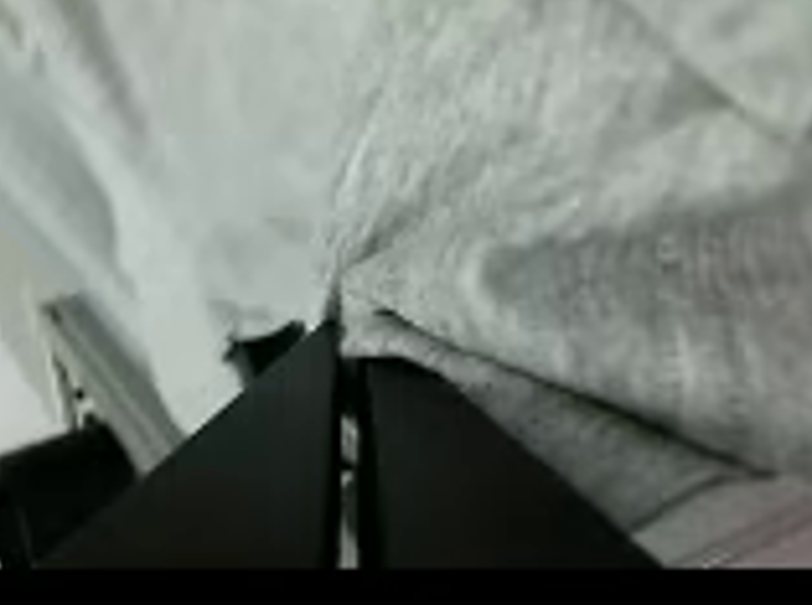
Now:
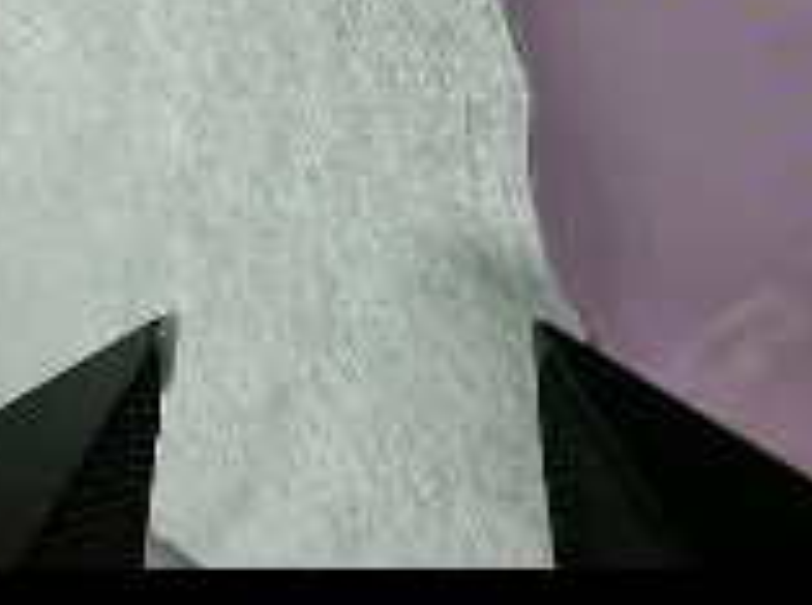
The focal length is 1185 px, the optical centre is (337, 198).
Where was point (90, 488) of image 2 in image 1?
on the gripper
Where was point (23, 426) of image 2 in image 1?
on the gripper
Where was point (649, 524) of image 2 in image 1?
on the gripper
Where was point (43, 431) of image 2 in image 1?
on the gripper
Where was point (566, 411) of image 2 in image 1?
on the gripper
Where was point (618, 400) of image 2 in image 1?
on the gripper
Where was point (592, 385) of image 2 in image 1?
on the gripper
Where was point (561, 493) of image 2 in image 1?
on the gripper
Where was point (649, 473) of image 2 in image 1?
on the gripper
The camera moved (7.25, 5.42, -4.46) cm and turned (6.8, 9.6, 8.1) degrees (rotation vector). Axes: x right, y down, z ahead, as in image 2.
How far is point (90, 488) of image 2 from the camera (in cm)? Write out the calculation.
In image 1: it moves with the camera, so can't triangulate
Depth ≈ 15.7 cm
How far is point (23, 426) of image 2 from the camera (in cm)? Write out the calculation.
In image 1: it moves with the camera, so can't triangulate
Depth ≈ 15.2 cm
